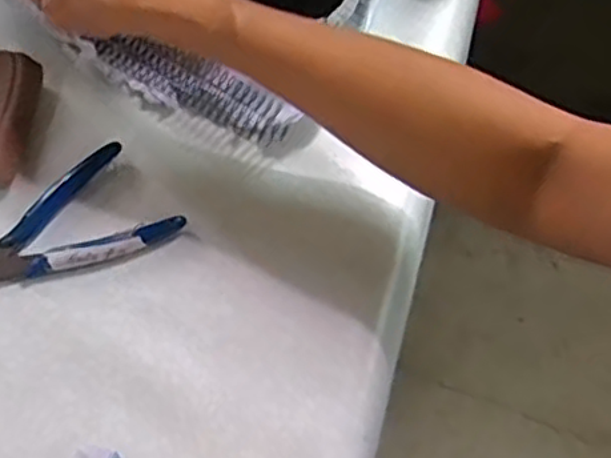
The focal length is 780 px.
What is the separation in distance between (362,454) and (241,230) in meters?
0.15

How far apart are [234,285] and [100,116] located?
143 millimetres

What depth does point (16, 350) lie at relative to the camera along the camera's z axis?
41.8 cm

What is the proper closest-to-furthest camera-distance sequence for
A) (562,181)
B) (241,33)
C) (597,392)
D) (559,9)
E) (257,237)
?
(562,181) → (241,33) → (257,237) → (597,392) → (559,9)

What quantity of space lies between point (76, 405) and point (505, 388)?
1030 millimetres

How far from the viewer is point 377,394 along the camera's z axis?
1.406 ft

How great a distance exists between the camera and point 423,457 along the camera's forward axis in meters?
1.29

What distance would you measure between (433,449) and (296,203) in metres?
0.93

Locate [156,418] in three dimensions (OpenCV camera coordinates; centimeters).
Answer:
(-7.8, 9.9, 40.5)

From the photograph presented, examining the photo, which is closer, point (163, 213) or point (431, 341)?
point (163, 213)

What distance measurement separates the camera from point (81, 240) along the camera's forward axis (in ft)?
1.46

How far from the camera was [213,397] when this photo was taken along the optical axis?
412 mm

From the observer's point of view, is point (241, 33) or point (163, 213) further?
point (163, 213)

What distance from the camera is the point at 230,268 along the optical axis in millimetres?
450

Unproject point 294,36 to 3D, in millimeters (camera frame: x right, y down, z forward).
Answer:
(-6, -99, 400)

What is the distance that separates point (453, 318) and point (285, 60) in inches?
39.13

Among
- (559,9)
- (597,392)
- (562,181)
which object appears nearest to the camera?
(562,181)

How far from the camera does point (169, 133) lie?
49.2 centimetres

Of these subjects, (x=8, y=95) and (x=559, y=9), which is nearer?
(x=8, y=95)

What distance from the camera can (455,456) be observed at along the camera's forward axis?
4.241 ft

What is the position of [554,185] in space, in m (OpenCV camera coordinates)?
(0.113, -0.020, 0.356)

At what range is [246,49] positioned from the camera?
402 millimetres

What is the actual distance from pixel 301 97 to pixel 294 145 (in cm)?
7.9
